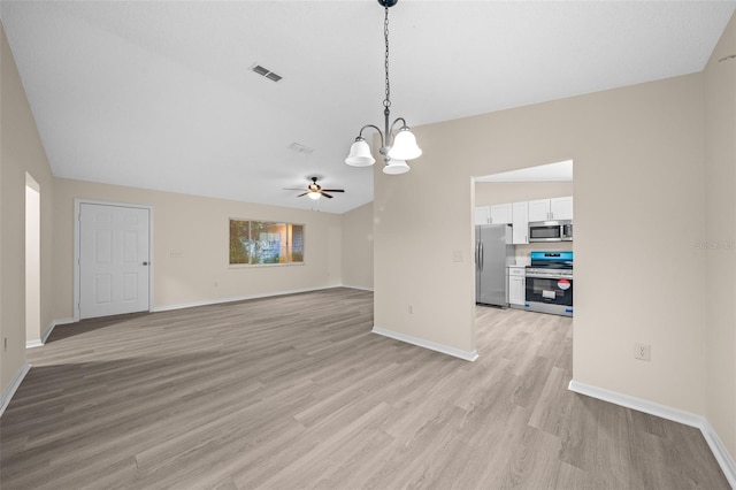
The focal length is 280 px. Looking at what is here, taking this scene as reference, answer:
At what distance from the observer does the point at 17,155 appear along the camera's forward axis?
258 cm

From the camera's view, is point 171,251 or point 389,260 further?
point 171,251

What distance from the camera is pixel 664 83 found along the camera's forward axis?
2.16 metres

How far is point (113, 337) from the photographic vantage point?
3.98 m

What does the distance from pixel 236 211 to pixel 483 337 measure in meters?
6.09

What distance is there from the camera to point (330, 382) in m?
2.65

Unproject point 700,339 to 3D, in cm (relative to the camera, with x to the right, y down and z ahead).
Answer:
(243, 69, 203)

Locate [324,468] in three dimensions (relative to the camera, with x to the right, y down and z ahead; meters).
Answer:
(-0.25, 1.30, 1.62)

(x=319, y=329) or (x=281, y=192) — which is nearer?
(x=319, y=329)

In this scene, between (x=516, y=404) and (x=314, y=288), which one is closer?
(x=516, y=404)

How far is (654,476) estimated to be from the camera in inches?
61.6

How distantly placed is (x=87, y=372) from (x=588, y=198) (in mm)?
5131

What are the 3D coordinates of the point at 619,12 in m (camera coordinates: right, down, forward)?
(1.55, -1.44, 1.72)

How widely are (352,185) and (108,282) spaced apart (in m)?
5.25

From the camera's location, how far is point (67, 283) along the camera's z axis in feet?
15.5

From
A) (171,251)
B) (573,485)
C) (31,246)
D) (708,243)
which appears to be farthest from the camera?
(171,251)

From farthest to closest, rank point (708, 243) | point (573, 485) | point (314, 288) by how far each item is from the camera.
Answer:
point (314, 288) > point (708, 243) > point (573, 485)

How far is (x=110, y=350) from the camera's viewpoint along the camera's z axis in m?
3.49

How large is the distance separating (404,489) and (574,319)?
2.07m

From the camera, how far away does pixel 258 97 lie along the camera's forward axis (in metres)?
3.19

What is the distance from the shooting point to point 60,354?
10.9 feet

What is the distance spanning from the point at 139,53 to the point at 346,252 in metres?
7.16

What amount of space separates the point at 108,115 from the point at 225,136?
128 centimetres
